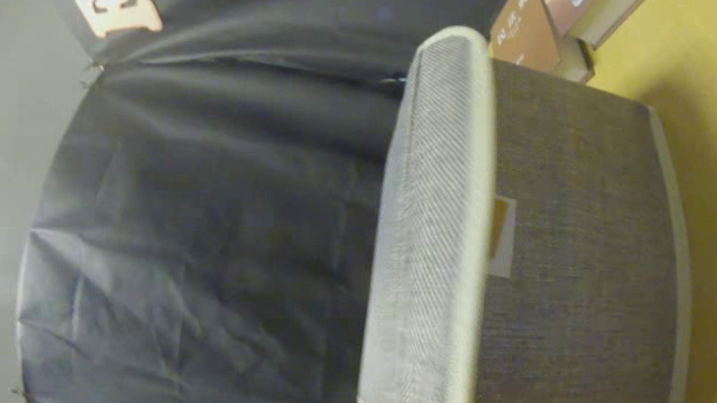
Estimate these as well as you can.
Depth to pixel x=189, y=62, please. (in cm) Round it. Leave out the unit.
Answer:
112
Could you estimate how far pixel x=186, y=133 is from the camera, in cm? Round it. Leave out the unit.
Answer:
104
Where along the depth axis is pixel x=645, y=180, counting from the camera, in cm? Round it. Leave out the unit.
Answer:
19
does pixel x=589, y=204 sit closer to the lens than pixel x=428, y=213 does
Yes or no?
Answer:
no
